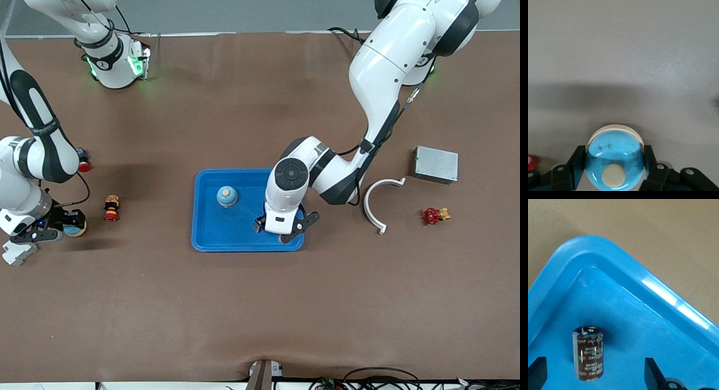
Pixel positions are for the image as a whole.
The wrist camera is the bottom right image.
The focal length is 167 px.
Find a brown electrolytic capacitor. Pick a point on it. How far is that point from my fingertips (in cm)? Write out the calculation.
Where the fingertips would meet: at (595, 366), depth ≈ 16.4 cm
Brown electrolytic capacitor: at (589, 353), depth ≈ 15.1 cm
Ahead = object depth - fingertip depth = 15.1 - 16.4 = -1.3 cm
Right of the fingertips ≈ -0.5 cm
Down from the fingertips ≈ -1.7 cm
Distance = √(ahead² + right² + down²) = √((-1.3)² + (-0.5)² + (-1.7)²) = 2.2 cm
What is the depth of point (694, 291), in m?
0.17
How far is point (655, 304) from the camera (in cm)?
15.9
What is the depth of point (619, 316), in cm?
17.2
